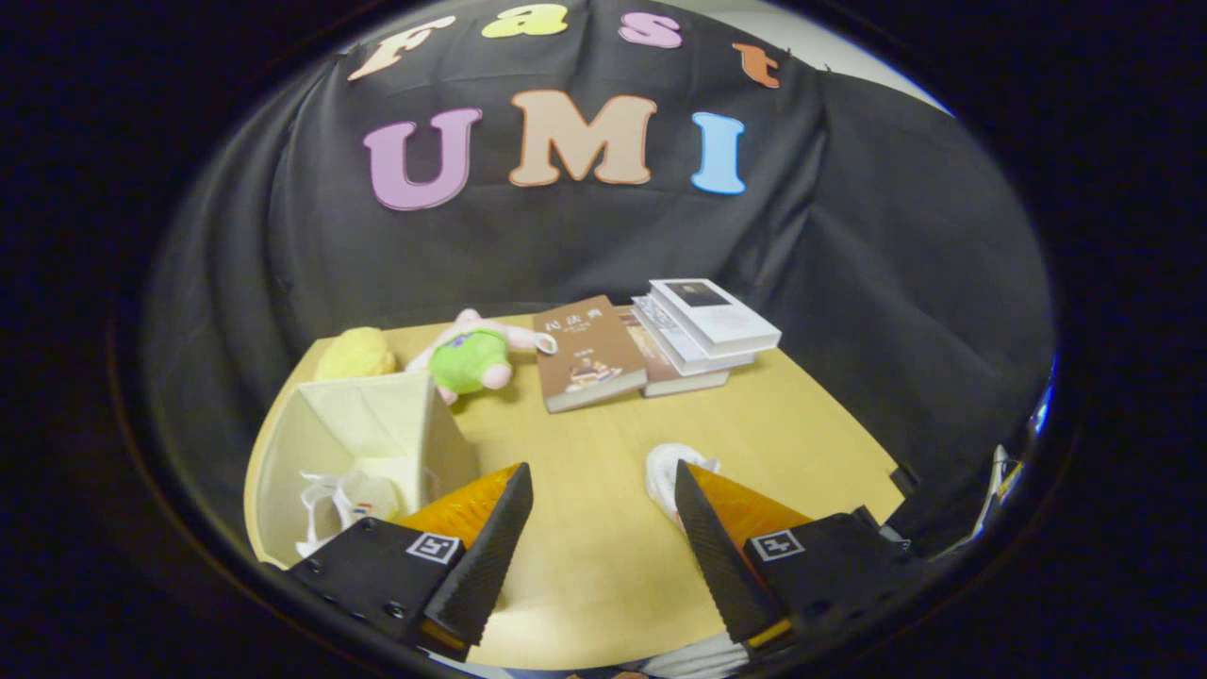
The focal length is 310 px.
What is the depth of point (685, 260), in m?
0.87
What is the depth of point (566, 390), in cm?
44.9
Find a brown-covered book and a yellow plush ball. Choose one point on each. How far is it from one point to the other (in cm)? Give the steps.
Brown-covered book: at (592, 371), depth ≈ 47.8 cm
Yellow plush ball: at (358, 356), depth ≈ 40.6 cm
Difference in the image plane ≈ 40.9 cm
Depth difference = 47.8 − 40.6 = 7.2 cm
Straight-line distance = √(difference in the image plane² + depth difference²) = √(40.9² + 7.2²) = 41.5 cm
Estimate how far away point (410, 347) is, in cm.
58.4
